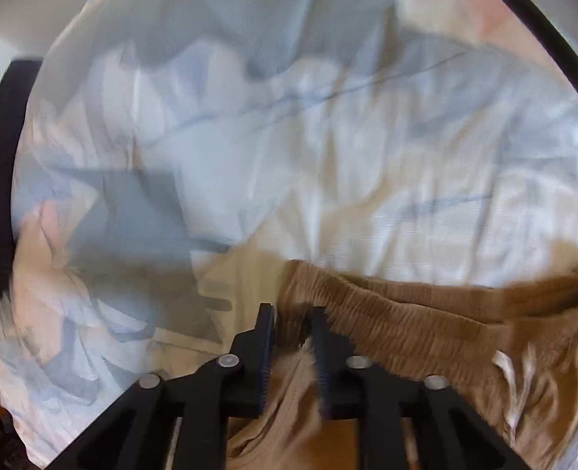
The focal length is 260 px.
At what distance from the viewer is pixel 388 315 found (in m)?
0.12

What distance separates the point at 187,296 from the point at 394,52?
0.645ft

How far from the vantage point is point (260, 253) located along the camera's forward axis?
0.459ft

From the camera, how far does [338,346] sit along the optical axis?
8.3cm

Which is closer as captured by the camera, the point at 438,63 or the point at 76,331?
the point at 438,63

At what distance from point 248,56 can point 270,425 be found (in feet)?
0.66

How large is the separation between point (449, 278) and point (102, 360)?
246mm

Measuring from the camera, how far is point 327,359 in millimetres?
77

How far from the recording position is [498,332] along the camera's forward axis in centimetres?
11.5

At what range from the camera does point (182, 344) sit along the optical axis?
0.15 metres

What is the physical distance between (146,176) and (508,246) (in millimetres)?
242

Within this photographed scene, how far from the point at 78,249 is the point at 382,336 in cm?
20.5

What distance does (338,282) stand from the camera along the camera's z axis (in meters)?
0.12

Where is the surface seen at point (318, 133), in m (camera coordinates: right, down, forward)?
(0.017, -0.057, 0.139)

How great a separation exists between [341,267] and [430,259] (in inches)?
2.02

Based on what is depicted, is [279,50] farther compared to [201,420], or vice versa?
[279,50]

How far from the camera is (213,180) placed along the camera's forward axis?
0.14 meters

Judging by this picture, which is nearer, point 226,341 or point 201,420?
point 201,420

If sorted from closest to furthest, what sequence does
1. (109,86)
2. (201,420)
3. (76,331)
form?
(201,420), (109,86), (76,331)

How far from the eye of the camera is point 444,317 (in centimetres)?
11.9

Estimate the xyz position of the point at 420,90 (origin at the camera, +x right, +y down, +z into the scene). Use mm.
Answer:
(80, -88, 125)

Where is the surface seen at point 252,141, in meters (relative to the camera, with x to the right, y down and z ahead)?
(-0.020, -0.053, 0.140)

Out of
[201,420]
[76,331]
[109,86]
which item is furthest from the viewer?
[76,331]
